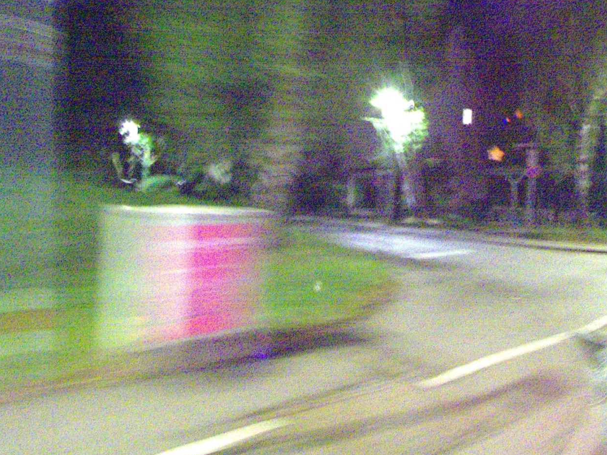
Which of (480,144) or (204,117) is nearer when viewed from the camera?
(204,117)

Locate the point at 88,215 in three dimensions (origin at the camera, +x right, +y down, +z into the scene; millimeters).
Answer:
(-2912, -163, 6731)

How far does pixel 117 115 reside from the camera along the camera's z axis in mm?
12374

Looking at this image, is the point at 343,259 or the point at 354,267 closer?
the point at 354,267

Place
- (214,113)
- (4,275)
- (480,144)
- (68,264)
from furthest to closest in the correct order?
(480,144)
(214,113)
(68,264)
(4,275)

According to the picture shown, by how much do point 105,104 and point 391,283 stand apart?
25.5ft

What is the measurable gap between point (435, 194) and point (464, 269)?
1674 cm

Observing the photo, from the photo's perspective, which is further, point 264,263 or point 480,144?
point 480,144

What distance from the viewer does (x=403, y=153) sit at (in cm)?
2453

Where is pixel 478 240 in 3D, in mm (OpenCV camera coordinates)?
(6263, 451, 17051)

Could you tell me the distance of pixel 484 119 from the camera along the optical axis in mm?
36514

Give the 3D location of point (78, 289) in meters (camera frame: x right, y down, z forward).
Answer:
(-2.24, 0.59, 4.98)

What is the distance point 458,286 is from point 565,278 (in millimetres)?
3114

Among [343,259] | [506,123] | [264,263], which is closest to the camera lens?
[264,263]

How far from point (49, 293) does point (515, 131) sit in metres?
28.6

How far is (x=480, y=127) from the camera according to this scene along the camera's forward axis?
36291 millimetres

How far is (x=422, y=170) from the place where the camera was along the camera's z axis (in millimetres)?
27033

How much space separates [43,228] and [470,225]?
760 inches

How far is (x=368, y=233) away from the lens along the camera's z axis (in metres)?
18.1

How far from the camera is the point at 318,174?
3871 centimetres

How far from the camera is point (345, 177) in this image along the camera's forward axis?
116 ft

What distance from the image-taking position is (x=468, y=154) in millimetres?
35665

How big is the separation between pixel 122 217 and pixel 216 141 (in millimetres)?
2949
